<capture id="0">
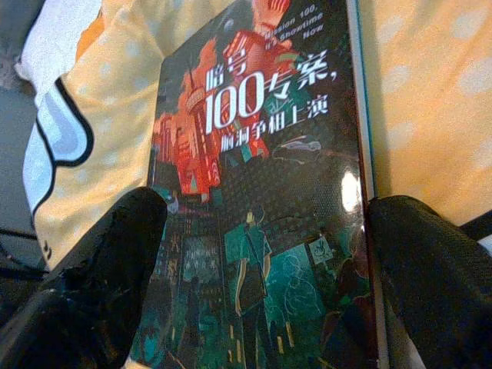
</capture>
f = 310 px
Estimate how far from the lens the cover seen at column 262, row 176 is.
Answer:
Around 5.3 in.
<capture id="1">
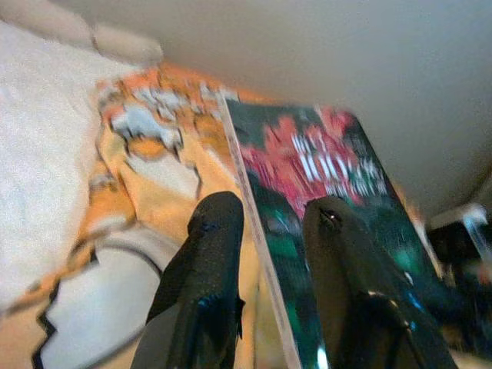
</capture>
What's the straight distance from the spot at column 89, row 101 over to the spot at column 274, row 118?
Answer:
Estimated: 24.6 in.
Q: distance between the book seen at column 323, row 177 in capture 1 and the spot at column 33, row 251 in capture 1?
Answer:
Roughly 12.6 in in a straight line.
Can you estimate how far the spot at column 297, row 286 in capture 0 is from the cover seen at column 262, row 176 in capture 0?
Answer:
Roughly 1.9 in.
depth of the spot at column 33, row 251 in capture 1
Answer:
About 13.3 in.
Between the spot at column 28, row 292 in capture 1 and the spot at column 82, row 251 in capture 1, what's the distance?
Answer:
I'd say 2.3 in.
